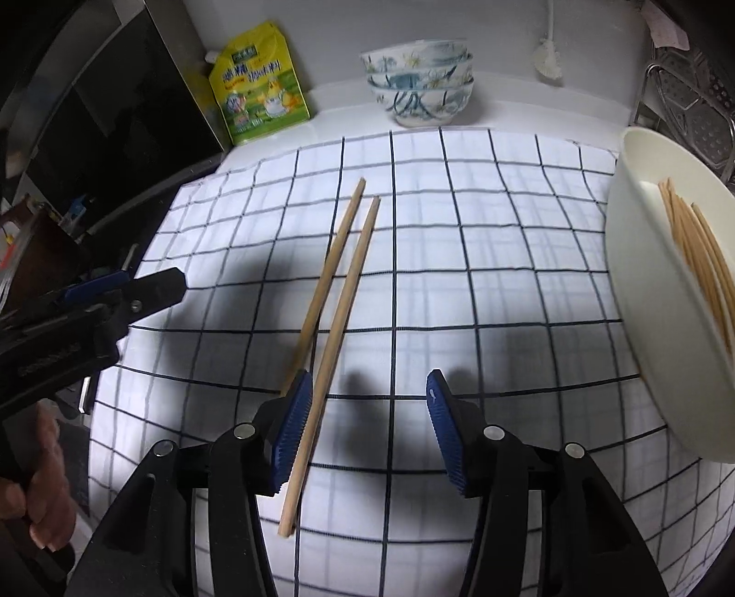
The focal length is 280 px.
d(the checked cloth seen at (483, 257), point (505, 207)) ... 0.057 metres
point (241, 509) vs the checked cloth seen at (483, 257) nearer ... Point (241, 509)
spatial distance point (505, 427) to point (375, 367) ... 0.078 metres
